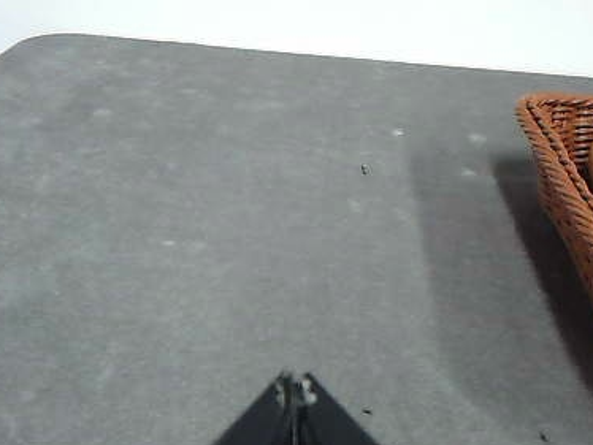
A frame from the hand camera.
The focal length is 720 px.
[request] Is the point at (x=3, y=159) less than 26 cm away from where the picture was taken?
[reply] no
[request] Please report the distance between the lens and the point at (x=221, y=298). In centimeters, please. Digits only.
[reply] 35.7
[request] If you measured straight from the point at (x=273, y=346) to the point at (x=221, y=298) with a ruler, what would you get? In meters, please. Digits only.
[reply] 0.044
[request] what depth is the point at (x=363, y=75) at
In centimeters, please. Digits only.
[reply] 69.2
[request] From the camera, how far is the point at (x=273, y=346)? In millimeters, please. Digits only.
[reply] 328
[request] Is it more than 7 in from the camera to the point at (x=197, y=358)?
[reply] yes
